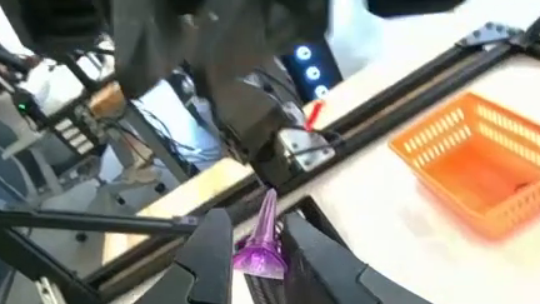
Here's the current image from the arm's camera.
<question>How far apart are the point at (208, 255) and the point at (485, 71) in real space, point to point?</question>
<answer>0.608 m</answer>
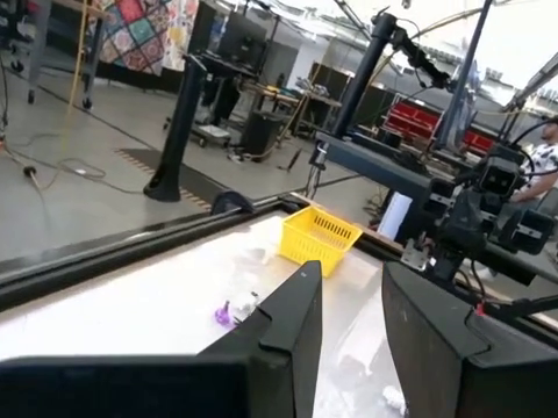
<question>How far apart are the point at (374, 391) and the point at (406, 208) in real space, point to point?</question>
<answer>0.789 m</answer>
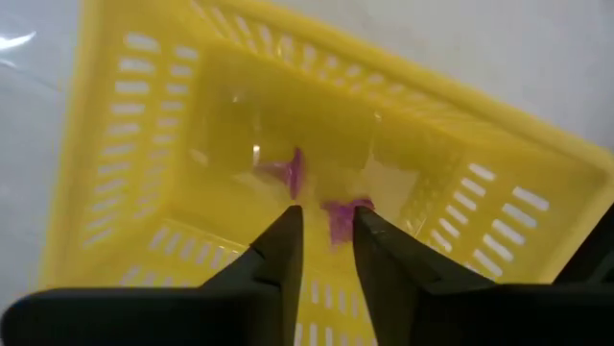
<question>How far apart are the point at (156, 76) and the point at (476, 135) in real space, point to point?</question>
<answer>0.119 m</answer>
